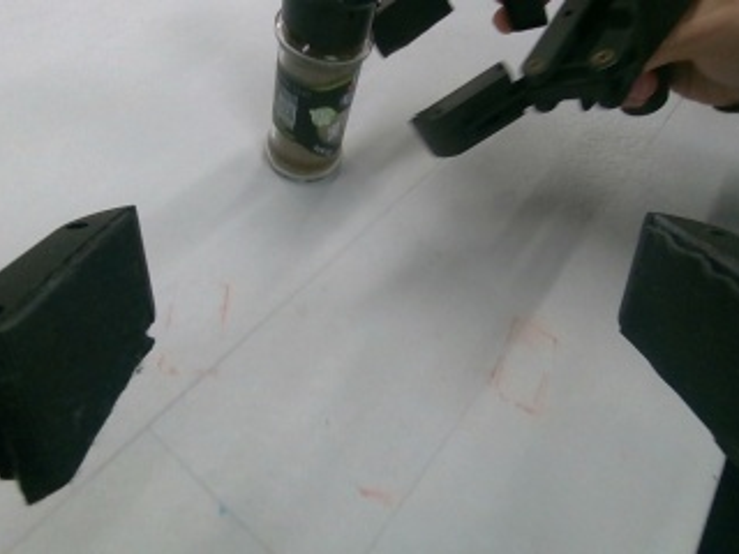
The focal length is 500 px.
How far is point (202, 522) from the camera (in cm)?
17.8
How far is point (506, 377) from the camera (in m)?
0.233
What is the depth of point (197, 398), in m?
0.199
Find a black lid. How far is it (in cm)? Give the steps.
Position in the image: (326, 24)
Endpoints: (287, 27), (368, 27)
Size in pixels = 368 − 287 = 81 px
Real size ≈ 3.2 cm
Depth = focal length × real size / size in pixels = 500 × 3.2 / 81 = 19.8 cm
